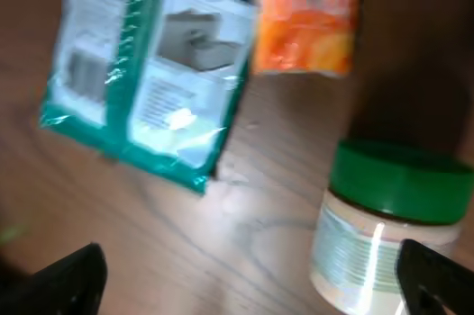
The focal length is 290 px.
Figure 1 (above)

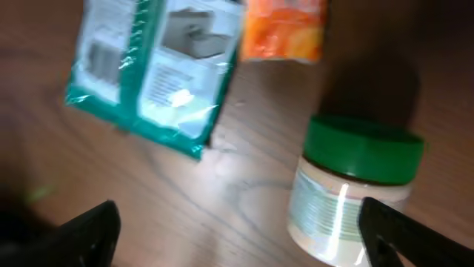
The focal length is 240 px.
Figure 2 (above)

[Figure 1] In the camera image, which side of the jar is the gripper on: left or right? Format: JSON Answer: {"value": "left"}
